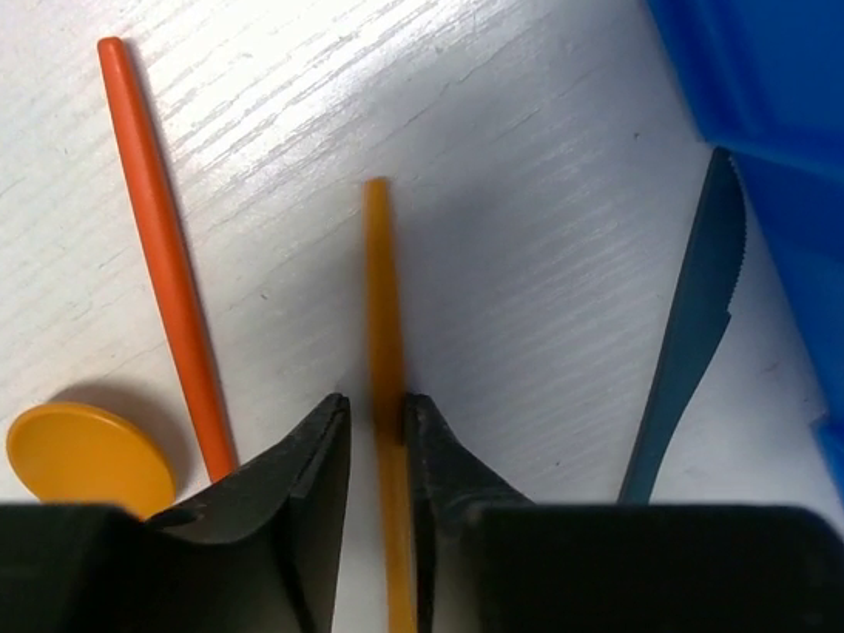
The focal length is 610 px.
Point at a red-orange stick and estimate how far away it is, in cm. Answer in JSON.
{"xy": [164, 272], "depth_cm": 13.4}
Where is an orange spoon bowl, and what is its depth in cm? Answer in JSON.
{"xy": [87, 454], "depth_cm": 14.2}
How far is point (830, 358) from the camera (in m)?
0.130
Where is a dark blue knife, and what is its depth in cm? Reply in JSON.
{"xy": [696, 318], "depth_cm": 14.1}
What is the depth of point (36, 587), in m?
0.032
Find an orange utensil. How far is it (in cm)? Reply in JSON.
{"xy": [377, 272], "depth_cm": 13.7}
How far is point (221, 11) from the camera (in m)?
0.117
